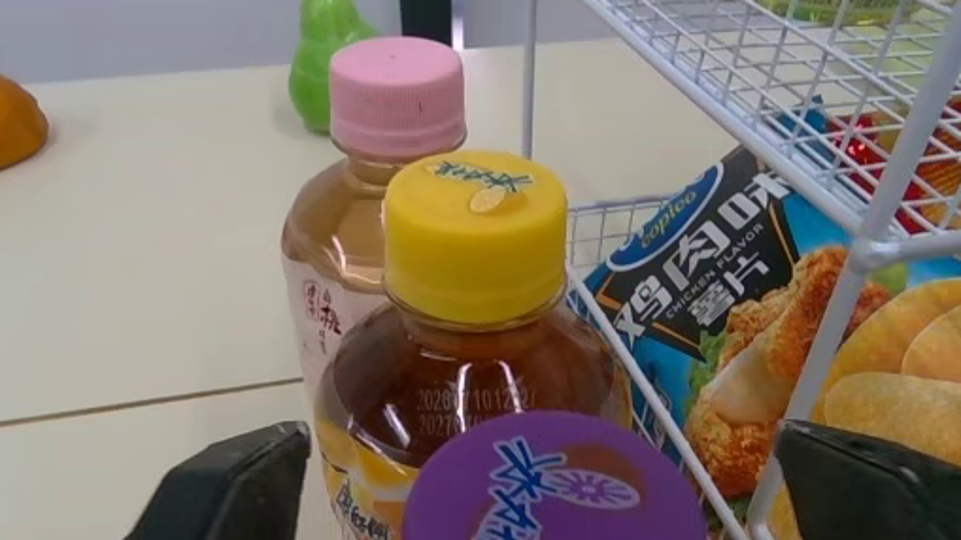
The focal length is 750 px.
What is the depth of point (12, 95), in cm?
45.2
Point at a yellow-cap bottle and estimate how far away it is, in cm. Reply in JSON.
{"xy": [474, 252], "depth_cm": 10.9}
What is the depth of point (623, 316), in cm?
25.1
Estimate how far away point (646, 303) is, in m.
0.243
